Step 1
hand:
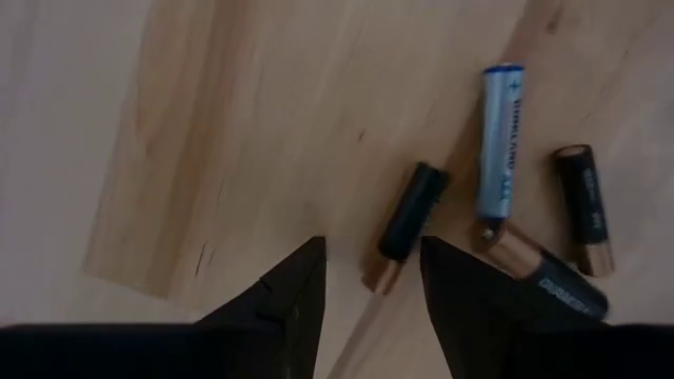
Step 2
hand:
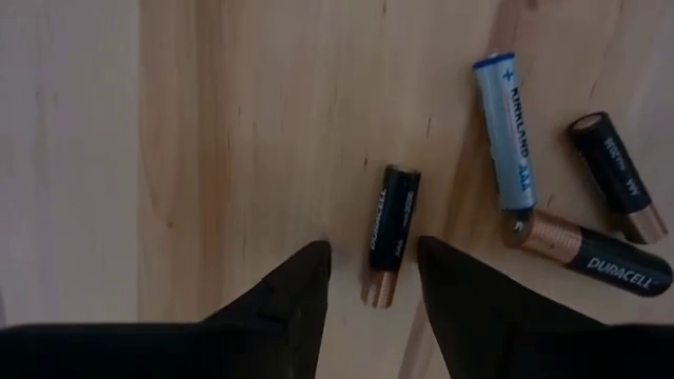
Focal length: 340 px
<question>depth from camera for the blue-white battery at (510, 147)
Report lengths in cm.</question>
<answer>9.1 cm.</answer>
